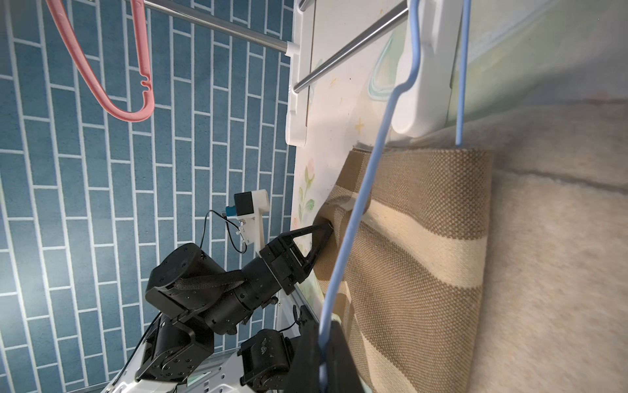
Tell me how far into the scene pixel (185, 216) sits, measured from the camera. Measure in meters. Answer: 0.58m
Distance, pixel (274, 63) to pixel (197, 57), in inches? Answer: 7in
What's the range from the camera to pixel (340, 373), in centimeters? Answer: 6cm
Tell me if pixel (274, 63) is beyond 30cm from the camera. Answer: yes
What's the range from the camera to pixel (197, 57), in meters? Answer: 0.52m
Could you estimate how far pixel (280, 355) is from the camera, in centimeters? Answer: 38cm
